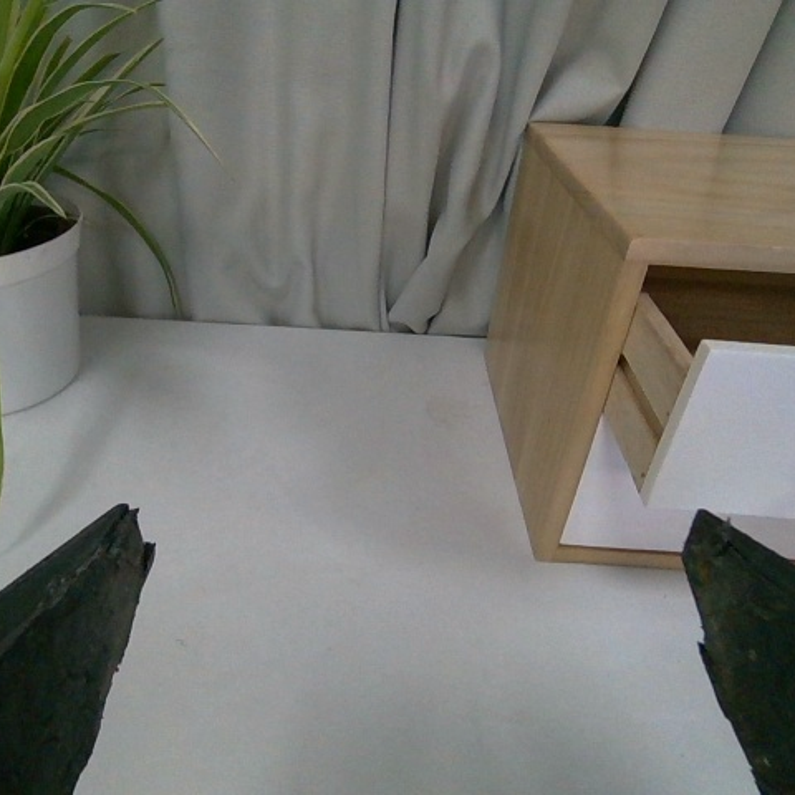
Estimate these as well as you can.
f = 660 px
Prompt: How far ahead of the fingertips, along the gripper's axis, is the drawer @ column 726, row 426?
Response: Ignoring sideways offset, the drawer is ahead of the fingertips along the approach axis by 13.6 centimetres.

Prompt: You're trying to reach the drawer. Move left or right?
Response: Compared with the jaws, the drawer is off to the right.

